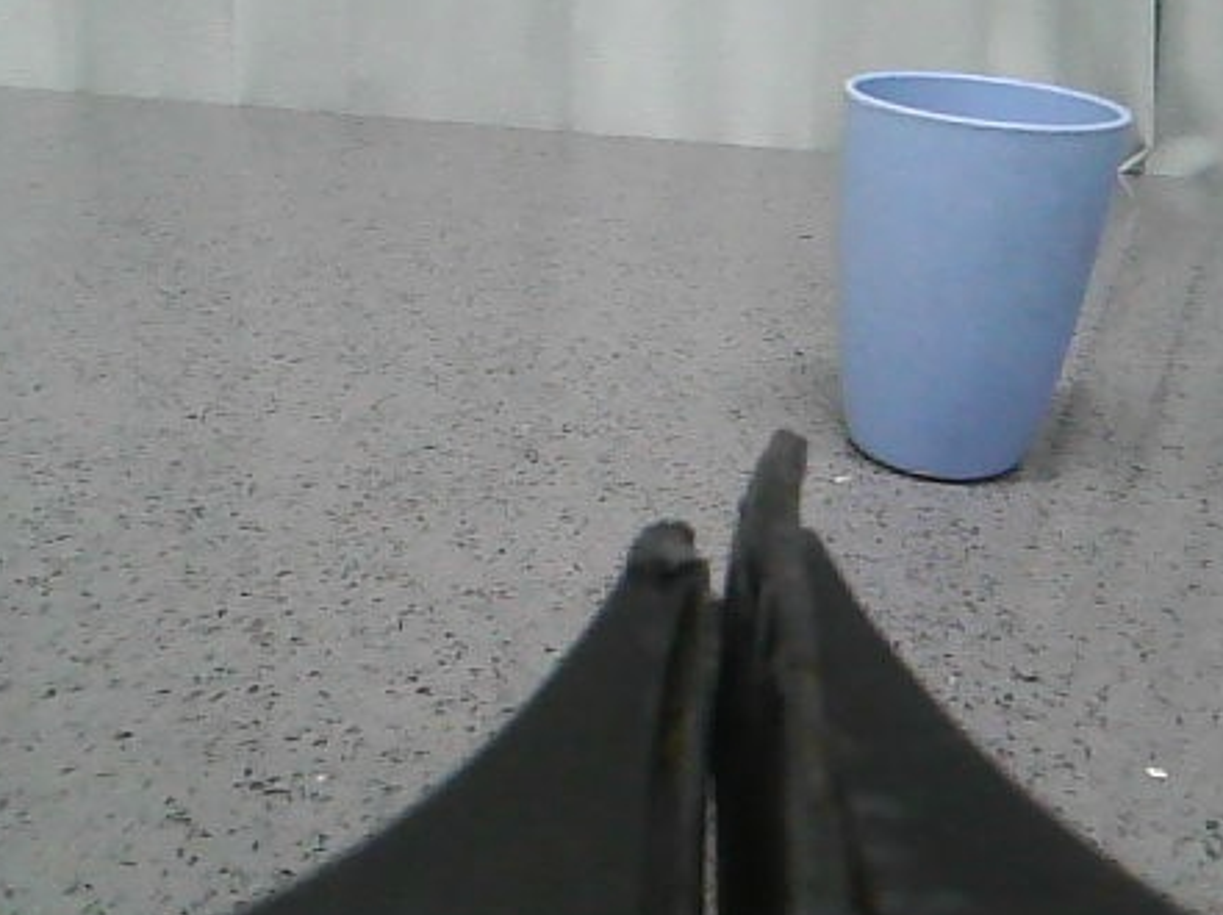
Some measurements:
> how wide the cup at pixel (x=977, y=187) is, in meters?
0.067 m.
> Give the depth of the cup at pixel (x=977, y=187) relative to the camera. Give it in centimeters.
34.4 cm.
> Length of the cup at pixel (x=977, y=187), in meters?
0.120 m.
